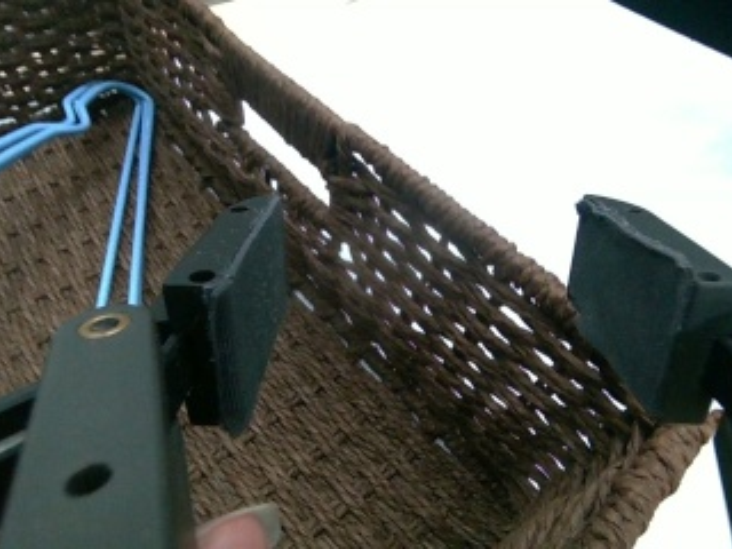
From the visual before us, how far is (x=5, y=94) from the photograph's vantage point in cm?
31.8

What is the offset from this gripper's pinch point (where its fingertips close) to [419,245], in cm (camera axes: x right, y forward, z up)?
(0.8, 7.3, 0.6)

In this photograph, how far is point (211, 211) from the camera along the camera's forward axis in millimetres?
303

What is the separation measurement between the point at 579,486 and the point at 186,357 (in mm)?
125

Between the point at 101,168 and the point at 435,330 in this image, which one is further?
the point at 101,168

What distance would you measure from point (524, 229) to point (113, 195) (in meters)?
0.256

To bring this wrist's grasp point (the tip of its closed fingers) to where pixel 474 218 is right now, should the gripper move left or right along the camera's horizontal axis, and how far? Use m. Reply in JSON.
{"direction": "right", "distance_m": 0.023}

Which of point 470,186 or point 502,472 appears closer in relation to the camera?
point 502,472

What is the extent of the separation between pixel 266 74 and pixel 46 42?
19.3 centimetres

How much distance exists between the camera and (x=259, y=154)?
0.827ft

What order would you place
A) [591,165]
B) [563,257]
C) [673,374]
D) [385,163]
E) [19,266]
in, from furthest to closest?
[591,165], [563,257], [19,266], [385,163], [673,374]

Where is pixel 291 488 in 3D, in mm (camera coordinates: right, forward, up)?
(-31, 210, -90)

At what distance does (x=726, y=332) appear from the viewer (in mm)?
77

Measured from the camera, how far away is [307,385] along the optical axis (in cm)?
23.9

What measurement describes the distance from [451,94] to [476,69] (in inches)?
2.14

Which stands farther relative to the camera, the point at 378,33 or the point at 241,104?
the point at 378,33

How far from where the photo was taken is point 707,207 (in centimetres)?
35.2

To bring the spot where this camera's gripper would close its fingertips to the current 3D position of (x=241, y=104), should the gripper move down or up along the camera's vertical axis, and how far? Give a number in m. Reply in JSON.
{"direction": "up", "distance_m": 0.081}

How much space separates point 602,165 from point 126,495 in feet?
1.300

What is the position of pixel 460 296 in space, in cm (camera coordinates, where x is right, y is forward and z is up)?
(3.3, 17.2, -0.8)

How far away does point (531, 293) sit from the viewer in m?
0.145

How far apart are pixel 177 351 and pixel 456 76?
16.39 inches

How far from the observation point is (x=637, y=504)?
0.101 metres

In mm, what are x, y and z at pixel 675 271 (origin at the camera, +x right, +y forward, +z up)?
(51, 79, 1)

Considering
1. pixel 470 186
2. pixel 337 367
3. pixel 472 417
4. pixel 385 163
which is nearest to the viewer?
pixel 385 163

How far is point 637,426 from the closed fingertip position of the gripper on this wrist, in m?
0.080

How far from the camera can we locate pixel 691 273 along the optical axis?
3.01 inches
